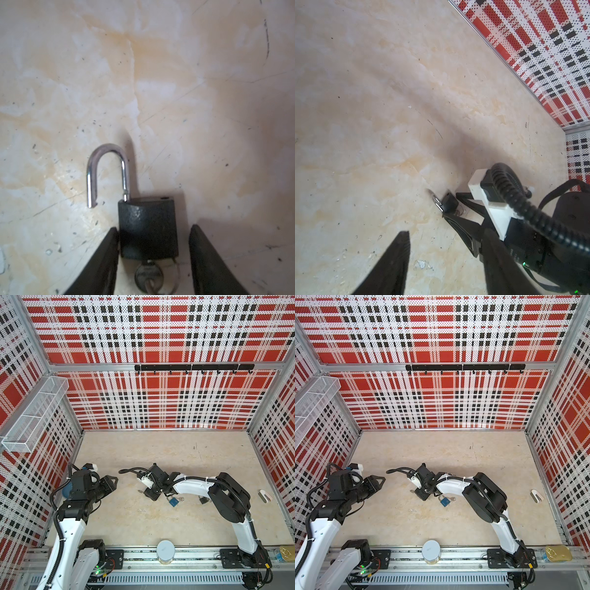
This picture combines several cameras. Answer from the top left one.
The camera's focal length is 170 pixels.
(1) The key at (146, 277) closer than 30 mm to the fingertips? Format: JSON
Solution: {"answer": true}
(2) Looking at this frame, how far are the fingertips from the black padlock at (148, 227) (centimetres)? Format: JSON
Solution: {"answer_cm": 1.1}
